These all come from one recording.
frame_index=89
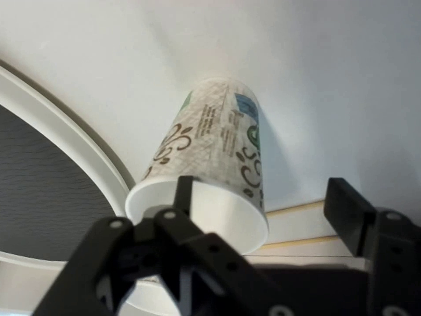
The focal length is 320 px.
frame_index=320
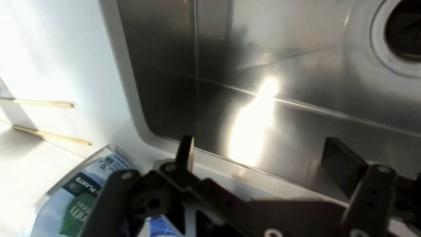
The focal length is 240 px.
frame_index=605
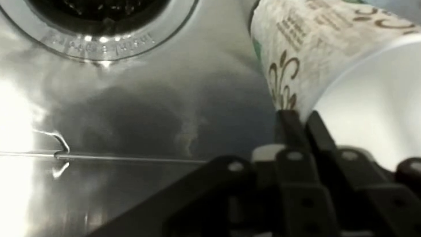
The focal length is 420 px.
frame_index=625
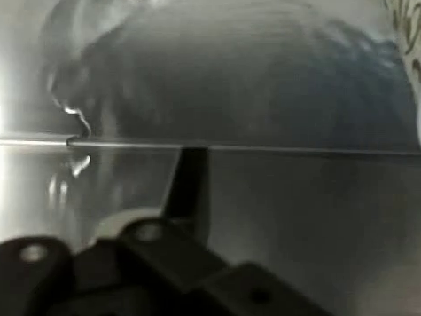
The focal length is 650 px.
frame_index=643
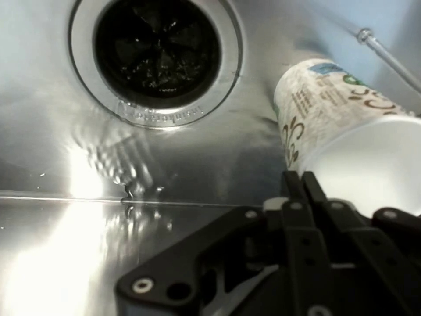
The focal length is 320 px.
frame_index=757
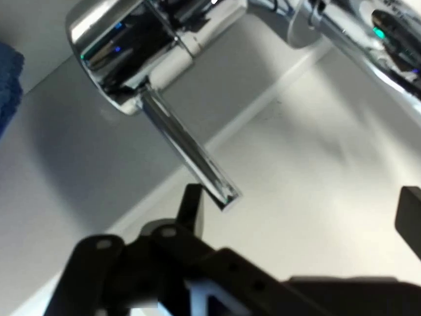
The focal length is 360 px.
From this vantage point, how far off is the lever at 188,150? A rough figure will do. roughly 0.14m
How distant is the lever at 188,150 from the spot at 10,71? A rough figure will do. roughly 0.09m
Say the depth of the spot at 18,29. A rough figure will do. roughly 0.19m
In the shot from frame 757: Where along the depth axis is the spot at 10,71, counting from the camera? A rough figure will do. roughly 0.16m
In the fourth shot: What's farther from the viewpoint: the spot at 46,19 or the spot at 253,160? the spot at 253,160
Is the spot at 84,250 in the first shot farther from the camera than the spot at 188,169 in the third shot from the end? nope
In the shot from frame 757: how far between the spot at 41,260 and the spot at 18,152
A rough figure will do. roughly 0.07m
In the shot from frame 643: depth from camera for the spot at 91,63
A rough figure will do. roughly 0.23m
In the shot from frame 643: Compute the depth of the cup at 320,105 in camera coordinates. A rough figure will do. roughly 0.17m
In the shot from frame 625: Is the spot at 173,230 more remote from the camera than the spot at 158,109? nope
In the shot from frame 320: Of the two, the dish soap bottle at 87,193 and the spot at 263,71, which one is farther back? the spot at 263,71
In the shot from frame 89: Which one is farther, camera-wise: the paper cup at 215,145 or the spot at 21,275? the spot at 21,275
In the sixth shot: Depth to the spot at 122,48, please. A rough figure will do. roughly 0.15m
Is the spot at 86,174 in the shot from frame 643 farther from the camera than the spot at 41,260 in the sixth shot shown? yep
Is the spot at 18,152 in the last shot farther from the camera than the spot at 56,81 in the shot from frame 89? nope
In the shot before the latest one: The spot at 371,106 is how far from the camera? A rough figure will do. roughly 0.15m
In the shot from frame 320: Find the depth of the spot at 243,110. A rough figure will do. roughly 0.37m
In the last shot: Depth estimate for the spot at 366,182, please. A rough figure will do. roughly 0.22m
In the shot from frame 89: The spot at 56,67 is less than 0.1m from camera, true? nope
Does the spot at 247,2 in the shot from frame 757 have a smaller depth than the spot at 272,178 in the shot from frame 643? yep
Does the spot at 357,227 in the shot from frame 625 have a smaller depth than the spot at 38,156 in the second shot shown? yep
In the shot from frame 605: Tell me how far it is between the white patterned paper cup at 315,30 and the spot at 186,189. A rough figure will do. roughly 0.10m
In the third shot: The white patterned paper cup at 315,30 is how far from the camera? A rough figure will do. roughly 0.17m
